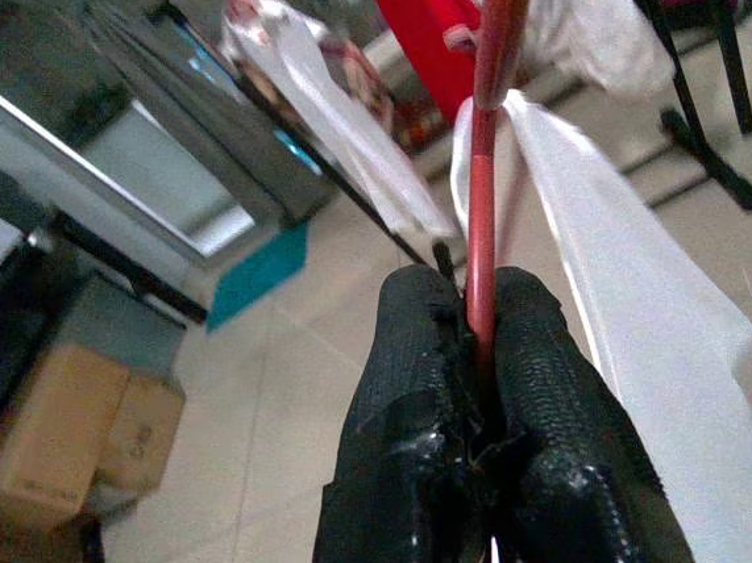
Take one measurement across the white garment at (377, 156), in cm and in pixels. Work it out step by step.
Actual size ≈ 55.0 cm
Edges: (251, 21), (451, 235)
Apparent size = √((451 − 251)² + (235 − 21)²) = 293 px
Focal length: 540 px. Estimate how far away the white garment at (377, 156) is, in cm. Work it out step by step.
Distance from the camera = focal length × actual size ÷ apparent size = 540 × 55.0 ÷ 293 = 101.4 cm
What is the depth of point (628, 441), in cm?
6.1
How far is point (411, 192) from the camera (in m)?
1.072
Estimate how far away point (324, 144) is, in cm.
114.2
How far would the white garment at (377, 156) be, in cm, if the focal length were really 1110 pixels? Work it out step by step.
Distance from the camera = focal length × actual size ÷ apparent size = 1110 × 55.0 ÷ 293 = 208.4 cm
